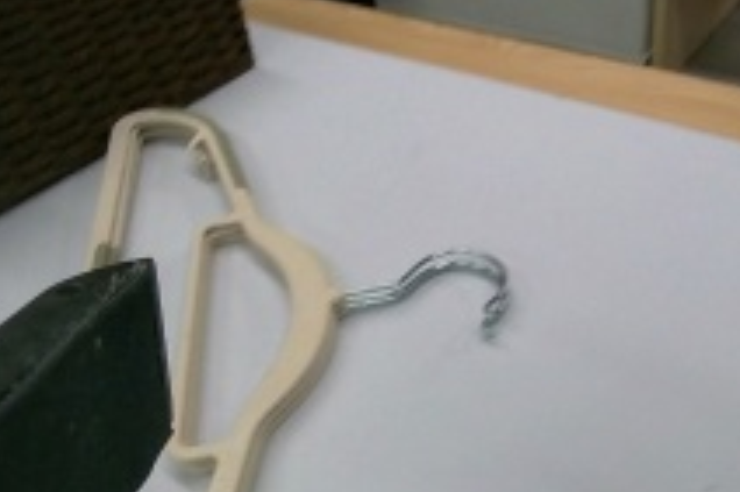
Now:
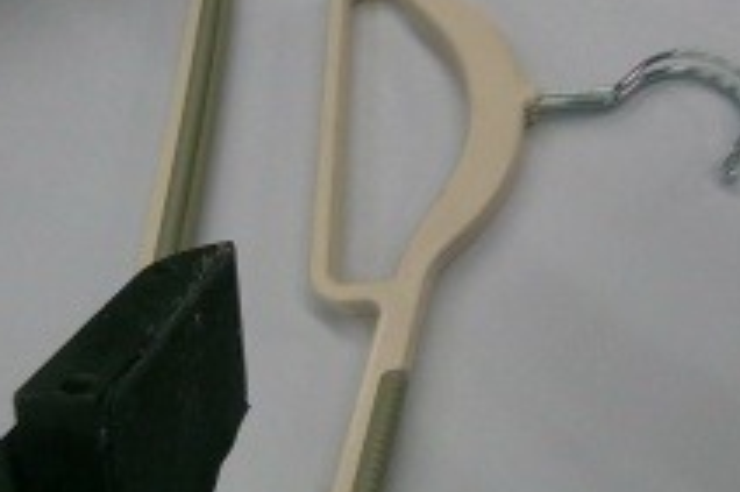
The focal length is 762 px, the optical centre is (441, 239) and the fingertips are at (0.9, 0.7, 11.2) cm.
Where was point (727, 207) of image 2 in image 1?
[491, 359]
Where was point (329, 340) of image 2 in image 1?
out of view
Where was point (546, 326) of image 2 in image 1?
[350, 460]
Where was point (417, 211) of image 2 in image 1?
[252, 388]
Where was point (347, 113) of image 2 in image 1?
[202, 326]
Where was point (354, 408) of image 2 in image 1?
out of view
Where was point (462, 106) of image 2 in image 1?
[288, 309]
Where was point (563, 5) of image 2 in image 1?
[367, 230]
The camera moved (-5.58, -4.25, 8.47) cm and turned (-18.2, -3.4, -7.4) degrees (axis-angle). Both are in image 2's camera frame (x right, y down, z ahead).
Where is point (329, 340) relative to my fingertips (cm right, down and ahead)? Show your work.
Match in image 1: out of view, so can't triangulate
Estimated depth ≈ 23.6 cm
Right of the camera = (x − centre x) × depth / focal length = (329 − 441) × 23.6 / 762 = -3.5 cm
Down from the camera = (y − centre y) × depth / focal length = (340 − 239) × 23.6 / 762 = 3.1 cm
From the fingertips = (right, down, depth) − fingertips = (-3.5, 3.1, 23.6) − (0.9, 0.7, 11.2) = (-4.4, 2.4, 12.4) cm
Would closing now pinch that exact spot? no
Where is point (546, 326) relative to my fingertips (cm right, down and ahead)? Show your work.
Match in image 1: (350, 460)
Lens distortion: small
Without the rotation = (350, 460) rotated by (18.2, 3.4, 7.4) degrees = (387, 202)
Shift in x = 387 − 546 = -159 px
Pixels from centre = 387 − 441 = -54 px
Depth = (focal length × move right − pixels from centre × move ahead) / shift = (762 × (-5.58) − (-54) × 8.47) / (-159) = (-4251.96 − (-457.38)) / (-159) = -3794.58 / (-159) = 23.9 cm
Right of the camera = (x − centre x) × depth / focal length = (546 − 441) × 23.9 / 762 = 3.3 cm
Down from the camera = (y − centre y) × depth / focal length = (326 − 239) × 23.9 / 762 = 2.7 cm
From the fingertips = (right, down, depth) − fingertips = (3.3, 2.7, 23.9) − (0.9, 0.7, 11.2) = (2.4, 2.0, 12.7) cm
Would closing now pinch that exact spot? no
